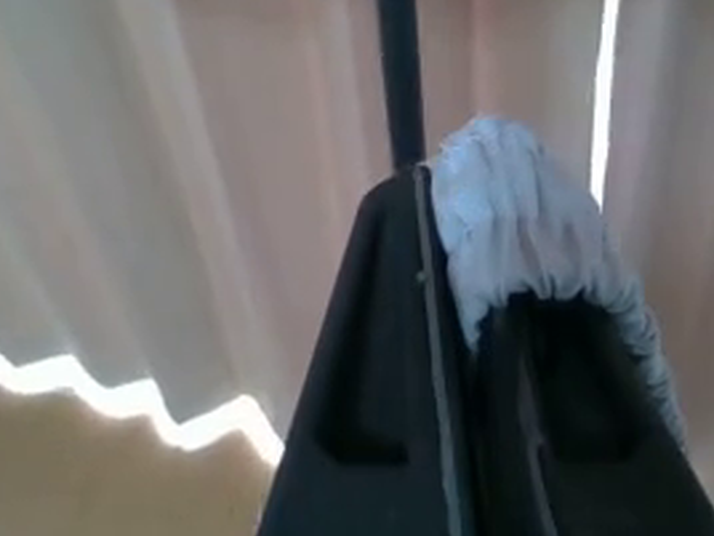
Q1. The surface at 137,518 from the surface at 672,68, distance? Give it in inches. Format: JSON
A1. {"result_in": 40.8}

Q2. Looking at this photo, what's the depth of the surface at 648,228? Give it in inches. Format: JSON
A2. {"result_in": 32.6}

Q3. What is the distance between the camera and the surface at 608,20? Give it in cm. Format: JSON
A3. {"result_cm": 67.5}

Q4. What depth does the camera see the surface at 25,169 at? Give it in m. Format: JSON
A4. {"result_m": 1.066}

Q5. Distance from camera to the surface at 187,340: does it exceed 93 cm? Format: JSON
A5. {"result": true}

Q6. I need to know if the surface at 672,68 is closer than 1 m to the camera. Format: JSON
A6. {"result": true}

